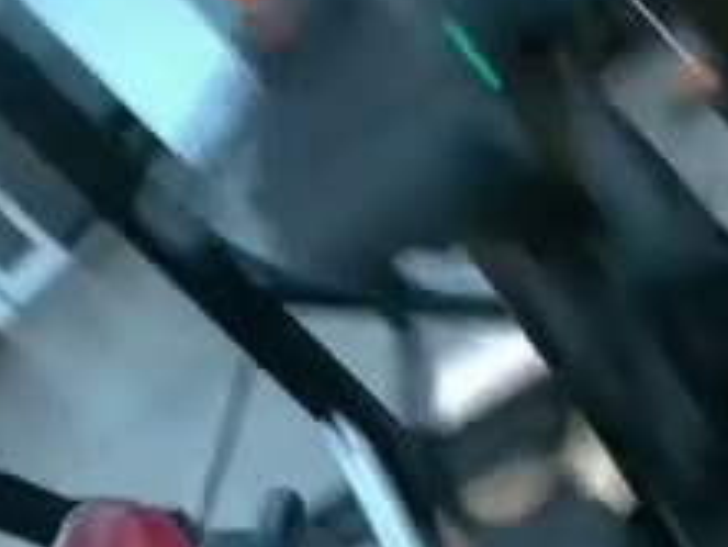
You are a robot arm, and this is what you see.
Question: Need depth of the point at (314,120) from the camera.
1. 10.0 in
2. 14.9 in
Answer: 1

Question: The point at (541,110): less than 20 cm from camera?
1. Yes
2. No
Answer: 2

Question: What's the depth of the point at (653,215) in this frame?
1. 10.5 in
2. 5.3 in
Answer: 1

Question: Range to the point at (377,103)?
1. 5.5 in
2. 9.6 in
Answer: 2

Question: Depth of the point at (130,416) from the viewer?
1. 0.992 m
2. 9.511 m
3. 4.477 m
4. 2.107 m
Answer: 3

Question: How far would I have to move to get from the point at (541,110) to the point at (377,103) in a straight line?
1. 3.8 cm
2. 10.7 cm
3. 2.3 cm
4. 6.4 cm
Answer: 1

